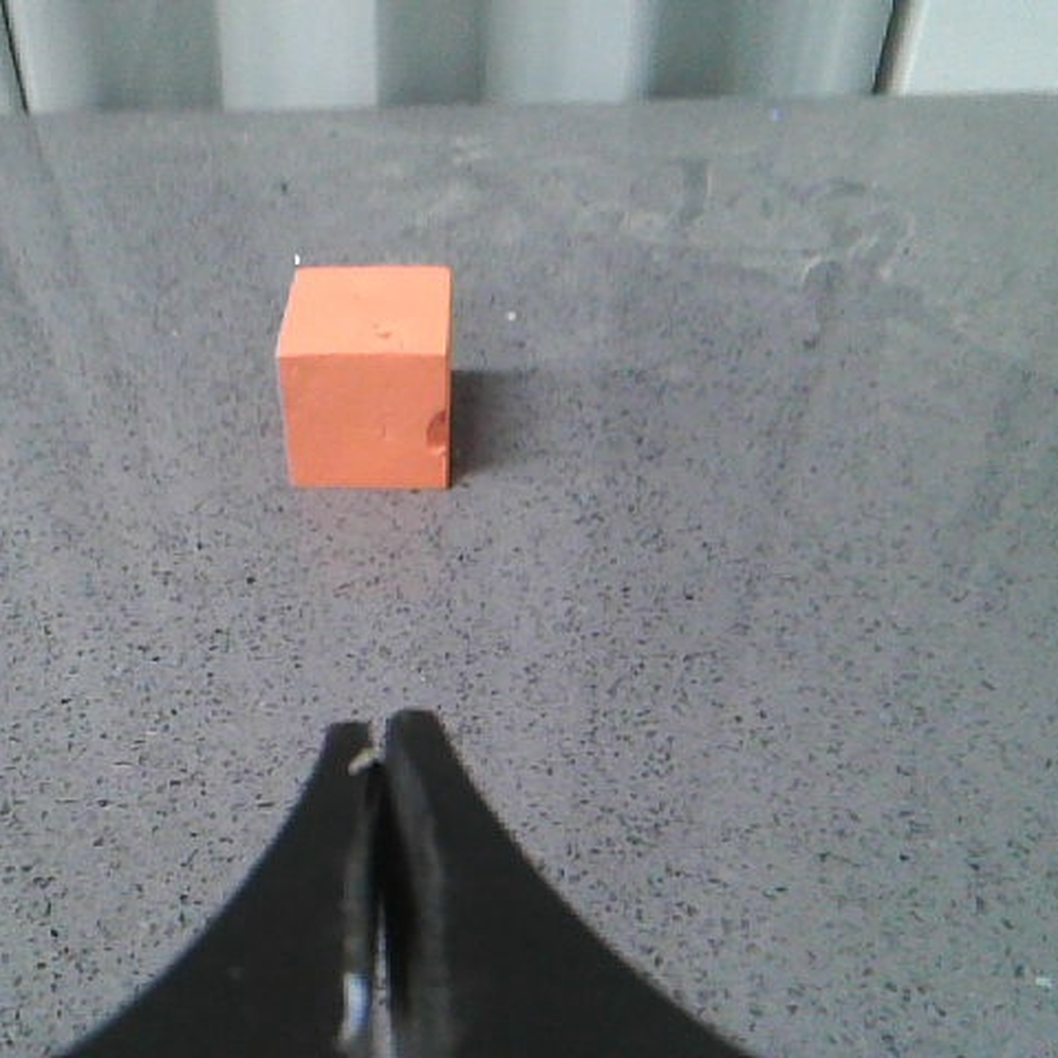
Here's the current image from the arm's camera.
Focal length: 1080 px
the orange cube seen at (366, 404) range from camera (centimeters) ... 38
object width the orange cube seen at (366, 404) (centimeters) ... 6
